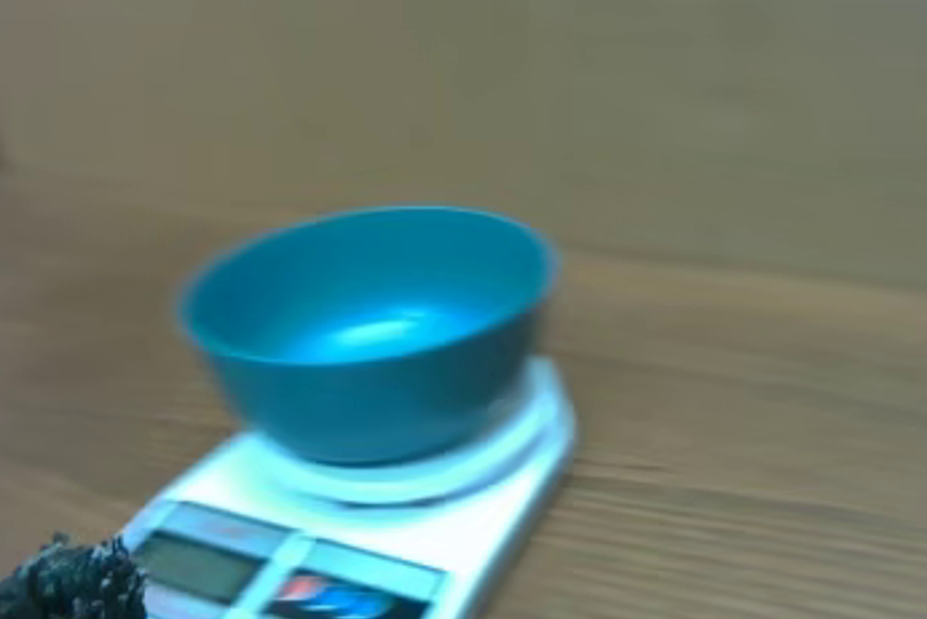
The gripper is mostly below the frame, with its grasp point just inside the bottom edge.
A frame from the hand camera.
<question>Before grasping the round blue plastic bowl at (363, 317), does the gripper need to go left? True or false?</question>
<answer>True</answer>
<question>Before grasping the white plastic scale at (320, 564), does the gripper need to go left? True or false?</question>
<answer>True</answer>
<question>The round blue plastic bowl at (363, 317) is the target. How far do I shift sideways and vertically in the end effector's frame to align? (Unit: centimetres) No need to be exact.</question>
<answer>11cm left; 15cm down</answer>
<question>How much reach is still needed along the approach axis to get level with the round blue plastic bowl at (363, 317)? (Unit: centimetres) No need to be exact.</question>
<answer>Roughly 35cm</answer>
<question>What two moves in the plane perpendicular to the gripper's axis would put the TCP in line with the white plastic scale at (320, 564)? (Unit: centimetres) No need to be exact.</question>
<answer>10cm left; 18cm down</answer>
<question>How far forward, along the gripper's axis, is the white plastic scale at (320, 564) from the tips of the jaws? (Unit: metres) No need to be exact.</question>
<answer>Roughly 0.19m</answer>
